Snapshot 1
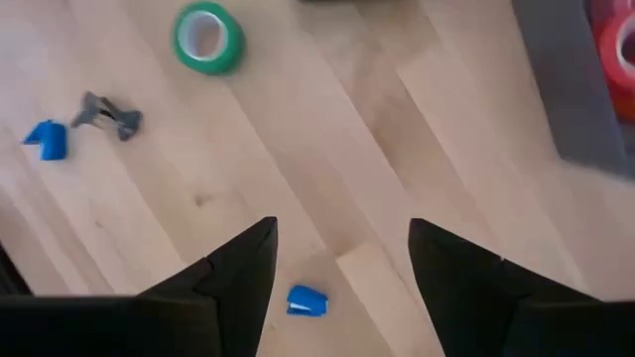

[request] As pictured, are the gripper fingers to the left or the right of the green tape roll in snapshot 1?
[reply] right
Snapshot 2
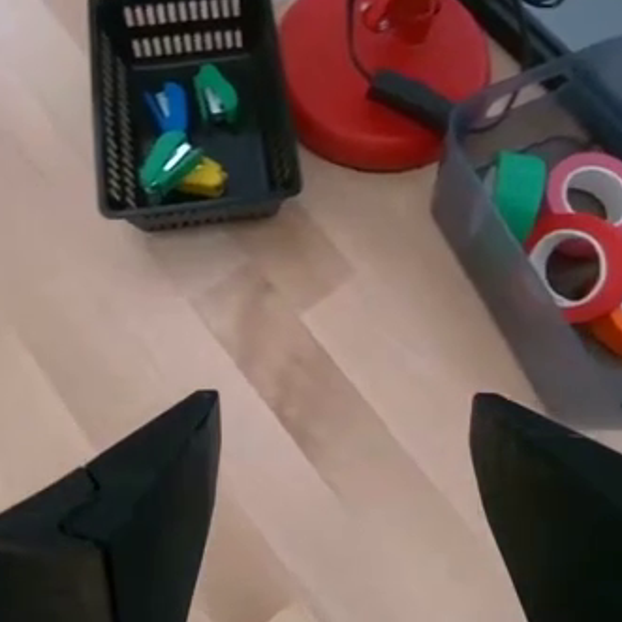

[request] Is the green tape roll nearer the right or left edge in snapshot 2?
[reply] right
